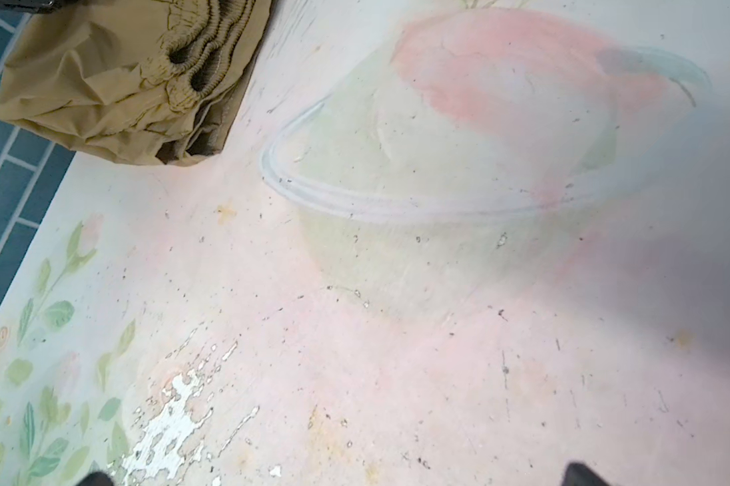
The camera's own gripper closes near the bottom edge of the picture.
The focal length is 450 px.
How much reach is still needed along the approach axis to get level with the tan cloth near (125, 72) (cm)? Answer in JSON. Answer: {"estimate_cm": 33.1}
Lateral offset, tool tip to the tan cloth (cm)? Answer in JSON. Count right as positive. Answer: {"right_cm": -16.5}
